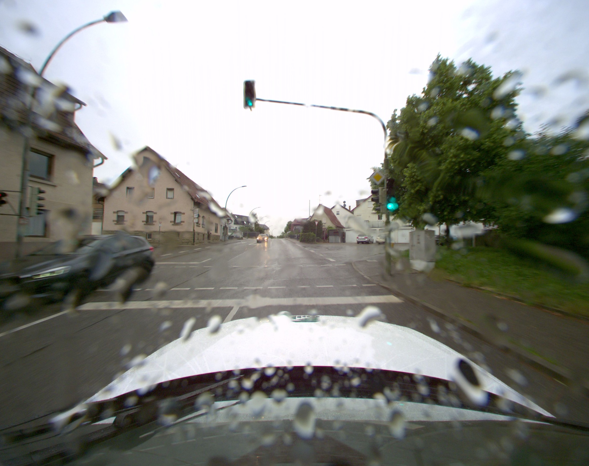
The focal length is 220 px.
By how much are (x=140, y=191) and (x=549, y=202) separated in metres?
32.8

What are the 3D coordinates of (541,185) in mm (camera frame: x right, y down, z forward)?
(5868, -1113, 5329)

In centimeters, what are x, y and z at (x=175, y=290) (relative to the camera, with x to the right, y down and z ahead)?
(-340, 161, 610)

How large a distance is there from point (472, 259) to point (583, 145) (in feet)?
13.6

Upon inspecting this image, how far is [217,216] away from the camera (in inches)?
1486

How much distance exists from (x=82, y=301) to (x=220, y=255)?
994cm

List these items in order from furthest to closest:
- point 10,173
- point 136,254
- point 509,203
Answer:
point 10,173 → point 136,254 → point 509,203

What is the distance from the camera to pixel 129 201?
2605 centimetres

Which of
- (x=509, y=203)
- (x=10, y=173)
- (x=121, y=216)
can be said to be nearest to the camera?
(x=509, y=203)

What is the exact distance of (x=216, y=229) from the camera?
37.9 meters

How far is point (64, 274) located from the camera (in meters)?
5.71

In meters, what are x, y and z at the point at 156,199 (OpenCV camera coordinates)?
(-17.00, -3.74, 26.34)

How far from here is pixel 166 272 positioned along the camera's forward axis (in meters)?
9.03

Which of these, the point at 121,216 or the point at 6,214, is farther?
the point at 121,216

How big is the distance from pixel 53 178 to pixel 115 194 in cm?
1638

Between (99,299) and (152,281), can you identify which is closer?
(99,299)

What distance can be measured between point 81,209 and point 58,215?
107cm

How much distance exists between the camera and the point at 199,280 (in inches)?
290

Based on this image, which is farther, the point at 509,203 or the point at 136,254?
the point at 136,254

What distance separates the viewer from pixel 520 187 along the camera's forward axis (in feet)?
18.9

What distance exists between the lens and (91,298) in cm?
550

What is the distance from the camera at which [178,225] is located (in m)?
26.5

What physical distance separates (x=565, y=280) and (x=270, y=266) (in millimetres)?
9248
